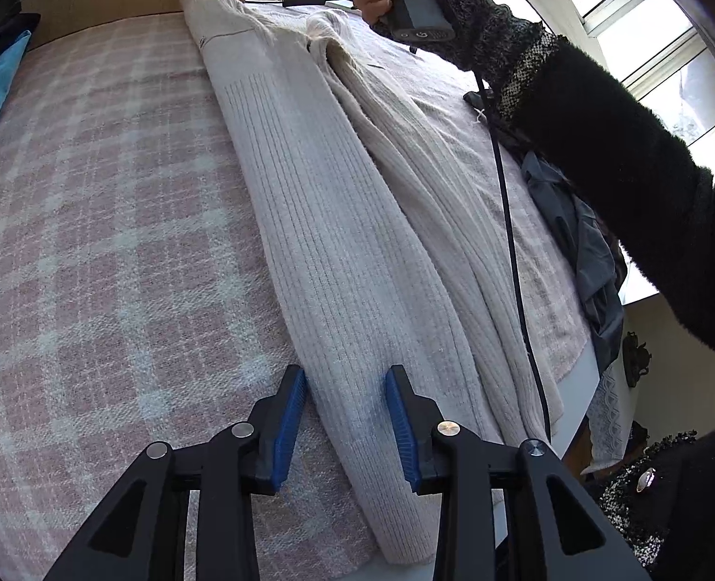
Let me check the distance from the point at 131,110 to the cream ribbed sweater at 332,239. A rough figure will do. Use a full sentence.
The cream ribbed sweater at 332,239 lies at a distance from the point at 131,110 of about 0.18 metres.

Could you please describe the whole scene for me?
A pale ribbed knit garment lies on a surface covered with plaid fabric, with a black two-fingered gripper at its near end. A dark, fuzzy sleeve reaches in from the right, with a hand near a dark device and a black cable hanging down. Bright windows and some dark fabric are visible on the right side.

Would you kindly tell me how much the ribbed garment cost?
I'm sorry, but the garment's price can't be told from this photo.

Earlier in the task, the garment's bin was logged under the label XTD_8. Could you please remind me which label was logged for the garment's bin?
It was XTD_8.

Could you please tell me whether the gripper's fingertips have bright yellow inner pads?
The inner pads on the gripper's fingertips are actually blue, not yellow.

